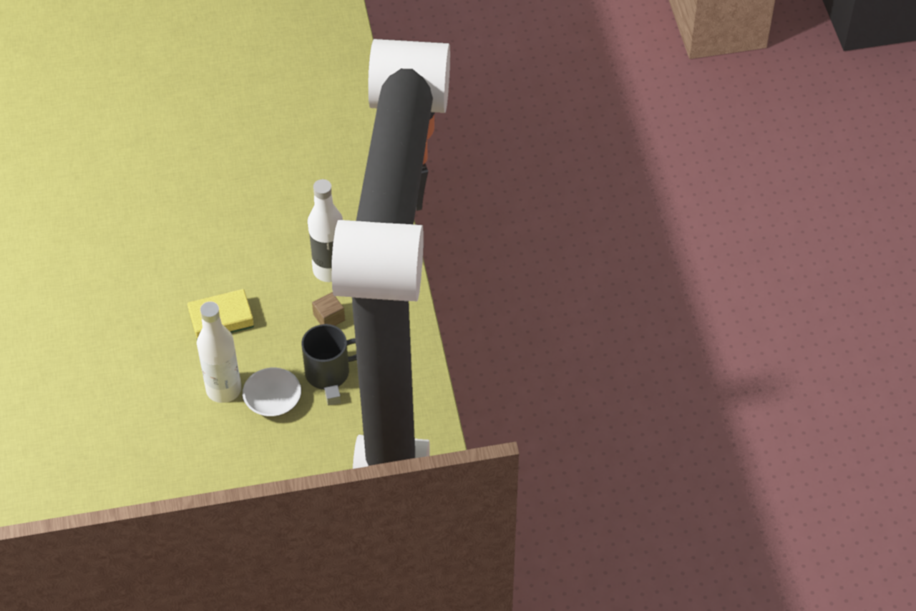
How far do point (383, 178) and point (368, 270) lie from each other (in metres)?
0.170

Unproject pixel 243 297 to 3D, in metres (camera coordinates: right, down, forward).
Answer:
(-0.373, -0.014, 3.449)

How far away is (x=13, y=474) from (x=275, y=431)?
0.436m

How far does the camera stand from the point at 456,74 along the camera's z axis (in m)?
4.677

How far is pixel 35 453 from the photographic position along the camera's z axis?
3.300 m

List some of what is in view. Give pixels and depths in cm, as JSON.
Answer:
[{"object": "mug", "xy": [326, 355], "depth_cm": 340.9}, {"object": "sponge", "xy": [229, 309], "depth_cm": 343.4}]

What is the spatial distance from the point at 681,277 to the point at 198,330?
1315 millimetres

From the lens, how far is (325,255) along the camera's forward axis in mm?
3443

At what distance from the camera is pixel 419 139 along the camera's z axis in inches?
110.28

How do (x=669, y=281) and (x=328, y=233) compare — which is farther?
(x=669, y=281)

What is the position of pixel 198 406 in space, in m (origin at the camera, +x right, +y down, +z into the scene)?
(-0.439, 0.171, 3.354)

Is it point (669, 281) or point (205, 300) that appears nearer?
point (205, 300)

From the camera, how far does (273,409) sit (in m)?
3.345

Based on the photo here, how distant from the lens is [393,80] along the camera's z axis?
9.445 ft

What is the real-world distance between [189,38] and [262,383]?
0.829 metres

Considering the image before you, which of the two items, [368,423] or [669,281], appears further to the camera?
[669,281]

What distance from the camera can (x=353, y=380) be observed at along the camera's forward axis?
133.23 inches

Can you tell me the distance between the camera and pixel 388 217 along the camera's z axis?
265.6 cm
